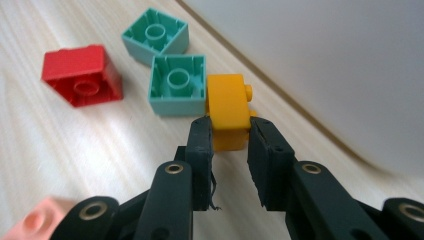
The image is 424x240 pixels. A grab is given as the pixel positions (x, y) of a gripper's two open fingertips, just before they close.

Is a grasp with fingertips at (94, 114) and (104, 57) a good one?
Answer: Yes

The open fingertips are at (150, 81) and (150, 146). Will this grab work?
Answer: No

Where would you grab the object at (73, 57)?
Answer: [[48, 95], [136, 89]]

